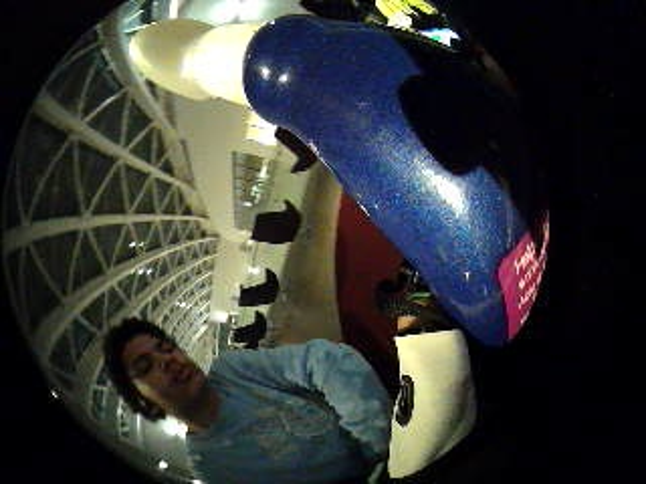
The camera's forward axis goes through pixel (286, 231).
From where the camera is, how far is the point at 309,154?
199.8cm

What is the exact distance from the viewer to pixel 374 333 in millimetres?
247

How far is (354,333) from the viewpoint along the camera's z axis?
11.68 inches

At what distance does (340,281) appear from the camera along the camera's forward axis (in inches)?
16.11

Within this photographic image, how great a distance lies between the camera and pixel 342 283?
1.301ft

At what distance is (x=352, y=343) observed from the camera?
29.0 centimetres

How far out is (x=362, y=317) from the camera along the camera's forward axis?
11.50 inches

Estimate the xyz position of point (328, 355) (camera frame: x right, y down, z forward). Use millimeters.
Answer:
(81, 244, 247)

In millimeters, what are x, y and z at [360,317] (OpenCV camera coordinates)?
(163, 192, 298)

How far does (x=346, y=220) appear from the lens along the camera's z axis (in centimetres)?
44.1

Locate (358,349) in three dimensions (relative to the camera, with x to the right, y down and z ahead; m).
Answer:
(0.155, 0.258, 0.266)

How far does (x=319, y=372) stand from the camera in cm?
22.8
